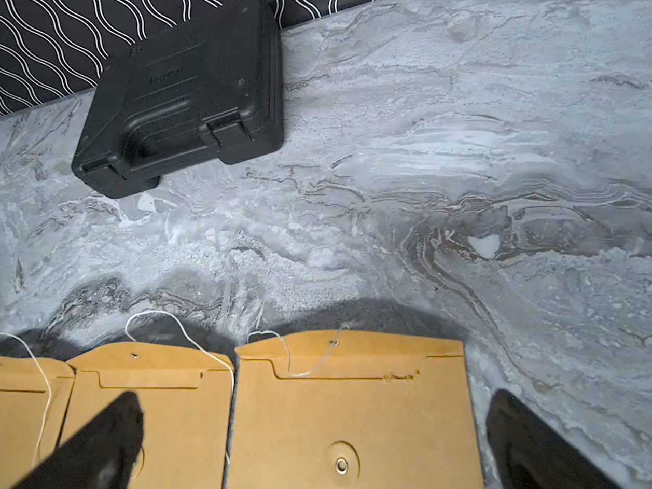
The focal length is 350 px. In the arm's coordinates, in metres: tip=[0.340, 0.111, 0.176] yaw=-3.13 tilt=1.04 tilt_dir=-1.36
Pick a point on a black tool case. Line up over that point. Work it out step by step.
Black tool case: at (189, 98)
Where the gripper would land: (396, 428)
Error right in the image ≈ -0.176 m
Error up in the image ≈ 0.276 m
Image right, in the arm's axes = (cos(yaw), sin(yaw)) = (cos(-3.13), sin(-3.13)) = (-1.000, -0.012)
Image up, in the arm's axes = (-sin(yaw), cos(yaw)) = (0.012, -1.000)
Move = error right × image right + error up × image up = -0.176 × (-1.000, -0.012) + 0.276 × (0.012, -1.000) = (0.179, -0.274) m
Target = tip + move = (0.340, 0.111) + (0.179, -0.274) = (0.519, -0.163) m
Length of the move = √(0.179² + (-0.274)²) = 0.327 m
Already lined up (within 0.02 m)? 0.327 ≥ 0.02, so no
